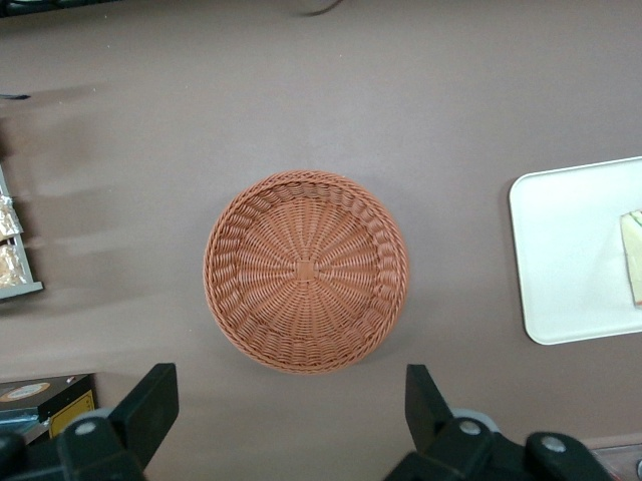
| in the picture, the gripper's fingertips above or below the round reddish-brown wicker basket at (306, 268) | below |
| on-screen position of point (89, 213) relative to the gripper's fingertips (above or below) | above |
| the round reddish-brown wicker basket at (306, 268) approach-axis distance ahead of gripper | 432 millimetres |
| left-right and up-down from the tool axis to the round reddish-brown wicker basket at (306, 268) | left by 12 millimetres / down by 54 millimetres |
